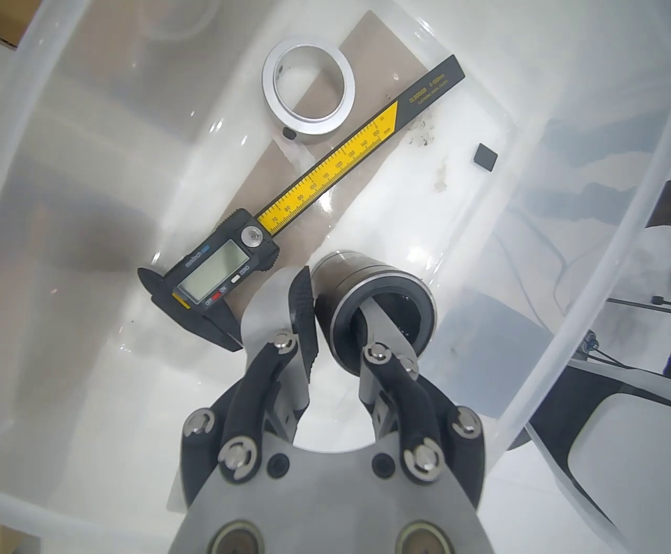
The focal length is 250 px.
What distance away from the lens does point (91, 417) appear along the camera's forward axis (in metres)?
0.158

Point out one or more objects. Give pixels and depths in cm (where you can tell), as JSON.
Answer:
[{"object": "caliper", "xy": [293, 209], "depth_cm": 14.7}, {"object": "ring", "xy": [309, 95]}, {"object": "bearing", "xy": [368, 279], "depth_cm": 11.5}, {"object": "cylinder", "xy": [341, 281], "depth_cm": 12.2}]

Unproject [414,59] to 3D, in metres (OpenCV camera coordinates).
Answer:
(0.052, -0.142, 0.148)

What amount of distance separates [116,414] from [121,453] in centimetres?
3.4

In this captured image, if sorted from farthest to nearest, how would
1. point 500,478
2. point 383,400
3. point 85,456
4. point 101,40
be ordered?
point 500,478 > point 85,456 > point 101,40 > point 383,400

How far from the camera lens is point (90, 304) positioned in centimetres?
14.2

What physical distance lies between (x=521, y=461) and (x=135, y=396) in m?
1.785

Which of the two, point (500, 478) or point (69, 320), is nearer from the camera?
point (69, 320)

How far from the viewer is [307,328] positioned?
11.3 centimetres

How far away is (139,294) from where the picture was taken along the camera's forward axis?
0.146m

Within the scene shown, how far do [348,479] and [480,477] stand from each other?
0.034 m

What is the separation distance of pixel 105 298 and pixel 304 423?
0.159 metres

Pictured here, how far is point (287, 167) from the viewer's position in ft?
0.483

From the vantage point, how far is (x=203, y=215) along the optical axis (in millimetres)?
144

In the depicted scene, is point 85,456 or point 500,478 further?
point 500,478

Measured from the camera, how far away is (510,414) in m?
0.108

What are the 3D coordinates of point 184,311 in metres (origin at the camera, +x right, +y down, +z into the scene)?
(-0.085, 0.013, 0.144)

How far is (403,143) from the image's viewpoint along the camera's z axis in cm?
15.9
